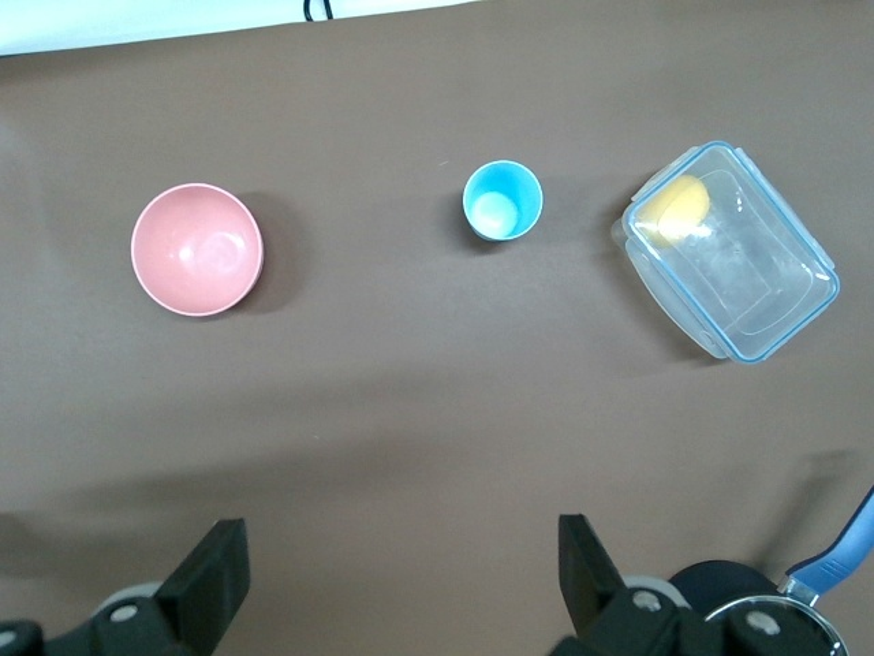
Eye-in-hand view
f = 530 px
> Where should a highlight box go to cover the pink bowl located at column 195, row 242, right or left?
Left
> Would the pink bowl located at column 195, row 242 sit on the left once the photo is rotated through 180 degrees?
No
